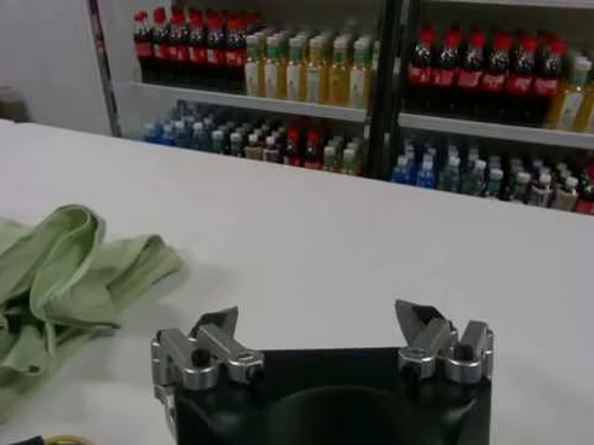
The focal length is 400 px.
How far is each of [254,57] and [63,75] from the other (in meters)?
1.587

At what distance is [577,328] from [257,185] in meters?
0.440

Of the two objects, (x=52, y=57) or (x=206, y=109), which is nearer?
(x=206, y=109)

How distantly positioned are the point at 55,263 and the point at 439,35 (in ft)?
3.900

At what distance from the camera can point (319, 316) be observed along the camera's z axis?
0.383m

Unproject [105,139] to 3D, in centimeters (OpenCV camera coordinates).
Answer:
(-36.0, -15.6, 76.7)

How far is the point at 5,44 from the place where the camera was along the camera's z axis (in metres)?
2.341

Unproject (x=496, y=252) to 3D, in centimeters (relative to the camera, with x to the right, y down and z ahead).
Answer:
(24.4, 3.6, 48.0)

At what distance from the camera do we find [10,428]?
28.5 centimetres

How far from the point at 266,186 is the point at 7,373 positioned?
38.6 centimetres

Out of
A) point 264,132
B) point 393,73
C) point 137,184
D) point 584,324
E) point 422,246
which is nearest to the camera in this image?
point 584,324

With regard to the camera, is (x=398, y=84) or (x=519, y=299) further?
(x=398, y=84)

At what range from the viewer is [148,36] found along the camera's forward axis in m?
1.421

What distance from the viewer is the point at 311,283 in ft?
1.393

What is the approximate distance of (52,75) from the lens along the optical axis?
2.357 metres

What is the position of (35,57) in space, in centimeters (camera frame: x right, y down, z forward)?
(-149.0, -94.2, 232.9)

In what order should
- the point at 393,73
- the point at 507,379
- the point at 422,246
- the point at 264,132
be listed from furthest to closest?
the point at 264,132
the point at 393,73
the point at 422,246
the point at 507,379

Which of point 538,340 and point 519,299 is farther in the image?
point 519,299

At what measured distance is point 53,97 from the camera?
2428 millimetres

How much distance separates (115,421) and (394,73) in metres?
1.094

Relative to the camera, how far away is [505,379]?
0.324m

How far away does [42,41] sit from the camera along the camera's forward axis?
7.421 ft

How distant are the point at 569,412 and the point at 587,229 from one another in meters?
0.328
